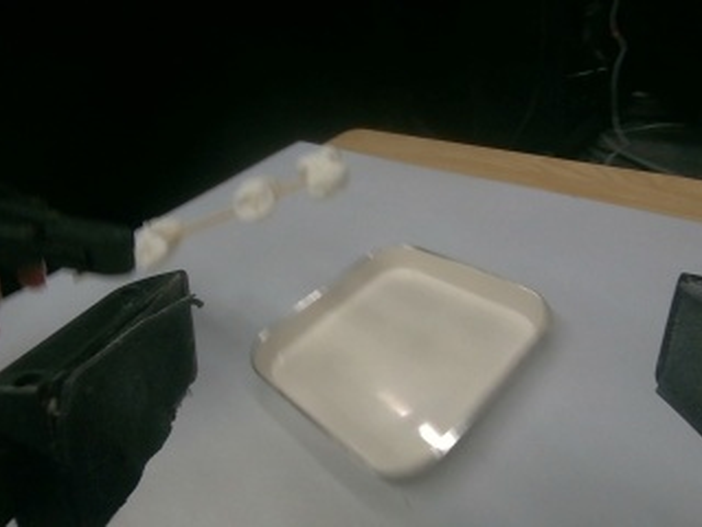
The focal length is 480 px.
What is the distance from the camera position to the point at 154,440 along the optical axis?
0.07m

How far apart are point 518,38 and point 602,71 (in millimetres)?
456

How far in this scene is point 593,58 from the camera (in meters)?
1.58

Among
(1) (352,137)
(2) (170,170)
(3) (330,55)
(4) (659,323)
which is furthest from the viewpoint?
(3) (330,55)

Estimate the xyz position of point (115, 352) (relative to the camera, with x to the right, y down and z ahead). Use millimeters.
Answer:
(-32, 12, 66)

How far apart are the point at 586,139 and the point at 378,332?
5.384ft

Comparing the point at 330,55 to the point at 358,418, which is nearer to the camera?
the point at 358,418

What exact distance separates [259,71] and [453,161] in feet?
2.42

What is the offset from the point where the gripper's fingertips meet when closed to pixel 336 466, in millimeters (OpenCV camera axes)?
(-22, 100, 138)

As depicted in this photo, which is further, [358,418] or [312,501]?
[358,418]

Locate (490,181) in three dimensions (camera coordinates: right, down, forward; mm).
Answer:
(135, -80, 454)

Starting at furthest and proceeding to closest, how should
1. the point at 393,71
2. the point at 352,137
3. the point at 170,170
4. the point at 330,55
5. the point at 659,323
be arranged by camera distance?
the point at 393,71
the point at 330,55
the point at 170,170
the point at 352,137
the point at 659,323

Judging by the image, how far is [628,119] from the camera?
1.76 meters

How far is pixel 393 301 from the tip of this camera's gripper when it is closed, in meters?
0.23

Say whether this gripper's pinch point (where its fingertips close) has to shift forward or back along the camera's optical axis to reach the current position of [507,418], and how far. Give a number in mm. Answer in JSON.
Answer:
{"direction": "forward", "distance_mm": 134}

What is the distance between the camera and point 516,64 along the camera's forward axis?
4.675ft

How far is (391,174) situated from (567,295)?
10.25 inches

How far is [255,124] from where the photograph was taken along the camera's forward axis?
1.14 m

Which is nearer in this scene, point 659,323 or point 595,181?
point 659,323

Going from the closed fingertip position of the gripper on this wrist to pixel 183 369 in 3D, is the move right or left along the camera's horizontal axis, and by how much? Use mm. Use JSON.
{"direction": "left", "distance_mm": 43}

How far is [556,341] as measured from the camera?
27.7 centimetres

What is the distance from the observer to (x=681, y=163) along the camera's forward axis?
1.51m

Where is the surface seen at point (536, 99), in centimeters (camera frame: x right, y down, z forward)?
(58.3, -51.4, 146.3)

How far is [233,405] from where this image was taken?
11.98 inches

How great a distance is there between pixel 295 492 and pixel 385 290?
0.516 ft

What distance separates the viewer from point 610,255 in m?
0.33

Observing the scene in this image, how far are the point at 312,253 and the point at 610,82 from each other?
65.21 inches
